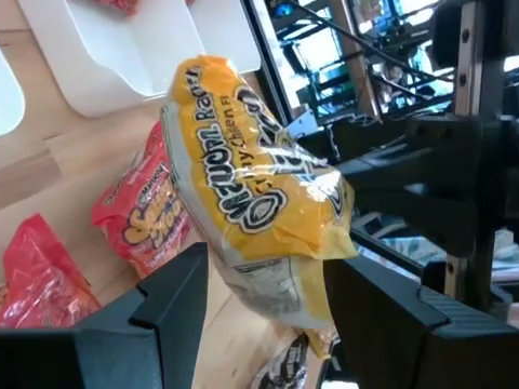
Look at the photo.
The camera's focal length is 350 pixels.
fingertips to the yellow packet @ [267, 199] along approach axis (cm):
2.3
